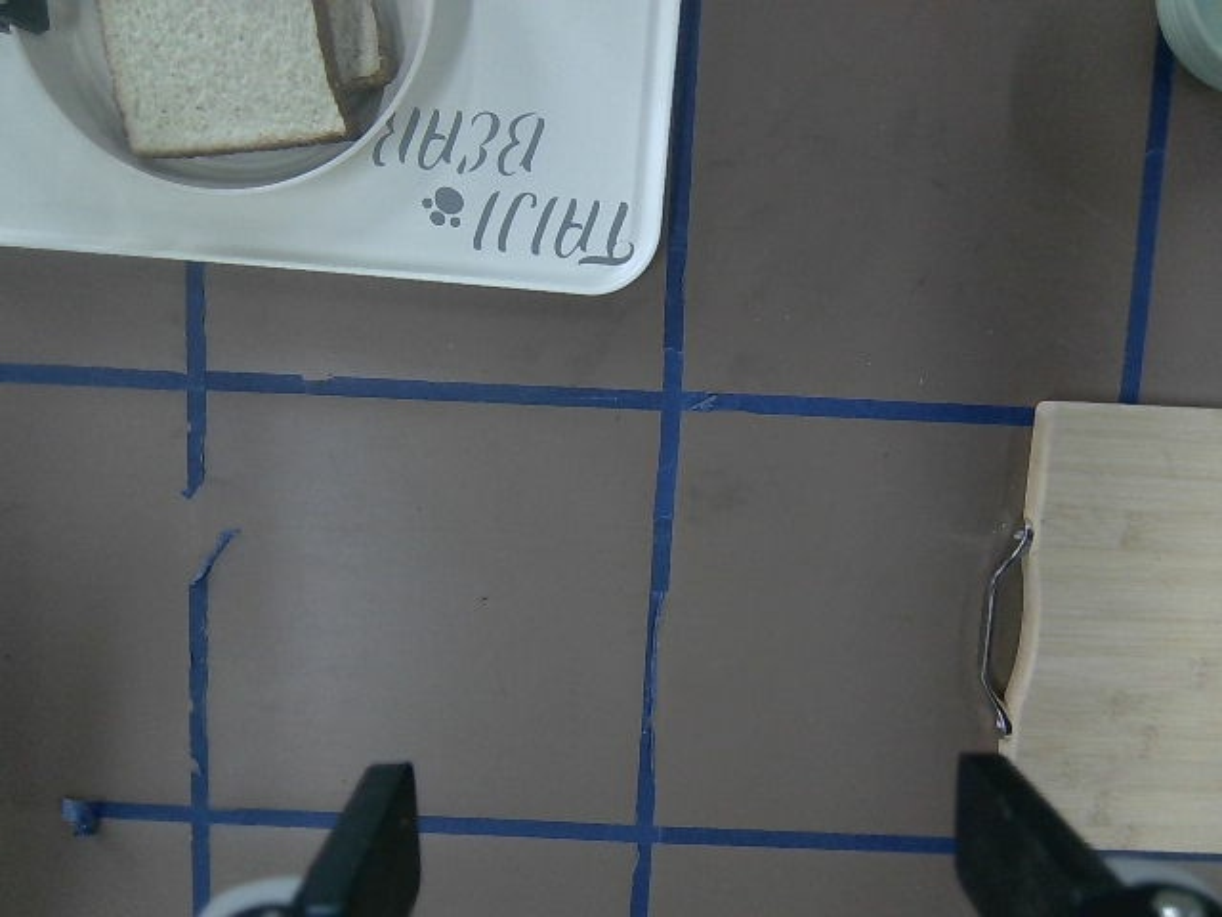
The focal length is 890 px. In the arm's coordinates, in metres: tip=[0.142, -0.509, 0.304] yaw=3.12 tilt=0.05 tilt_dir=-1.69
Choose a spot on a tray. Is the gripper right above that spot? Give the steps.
Tray: pixel (573, 190)
Spot straight below the gripper: (637, 532)
Offset right in the image ≈ -0.029 m
Offset up in the image ≈ 0.173 m
Image right, in the arm's axes = (cos(yaw), sin(yaw)) = (cos(3.12), sin(3.12)) = (-1.000, 0.022)
Image up, in the arm's axes = (-sin(yaw), cos(yaw)) = (-0.022, -1.000)
Move = offset right · image right + offset up · image up = -0.029 · (-1.000, 0.022) + 0.173 · (-0.022, -1.000) = (0.025, -0.174) m
Goal = tip + move = (0.142, -0.509) + (0.025, -0.174) = (0.167, -0.683) m
Distance to move = √(0.025² + (-0.174)²) = 0.176 m
Lined up (within 0.02 m)? 0.176 ≥ 0.02, so no
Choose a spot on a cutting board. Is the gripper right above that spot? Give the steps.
Cutting board: pixel (1125, 610)
Spot straight below the gripper: (637, 532)
Offset right in the image ≈ 0.251 m
Offset up in the image ≈ -0.044 m
Image right, in the arm's axes = (cos(yaw), sin(yaw)) = (cos(3.12), sin(3.12)) = (-1.000, 0.022)
Image up, in the arm's axes = (-sin(yaw), cos(yaw)) = (-0.022, -1.000)
Move = offset right · image right + offset up · image up = 0.251 · (-1.000, 0.022) + (-0.044) · (-0.022, -1.000) = (-0.250, 0.050) m
Goal = tip + move = (0.142, -0.509) + (-0.250, 0.050) = (-0.108, -0.459) m
Distance to move = √((-0.250)² + 0.050²) = 0.255 m
Lined up (within 0.02 m)? 0.255 ≥ 0.02, so no
